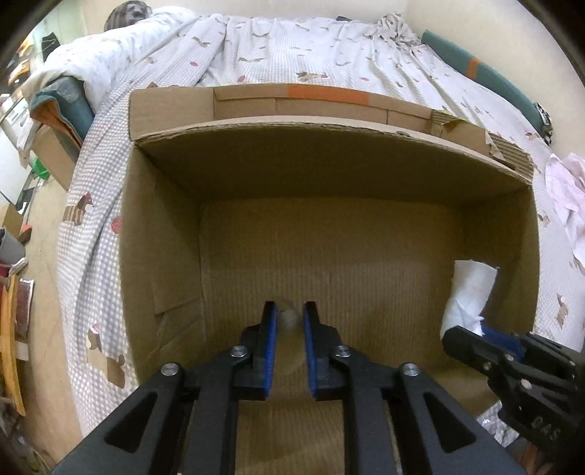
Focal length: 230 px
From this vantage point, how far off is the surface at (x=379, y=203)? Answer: 0.190 m
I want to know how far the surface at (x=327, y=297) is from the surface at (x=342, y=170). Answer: 0.102 m
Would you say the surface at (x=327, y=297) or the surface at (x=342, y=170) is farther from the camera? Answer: The surface at (x=327, y=297)
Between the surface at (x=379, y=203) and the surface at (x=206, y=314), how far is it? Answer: 0.180 m
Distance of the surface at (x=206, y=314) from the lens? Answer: 0.173 m
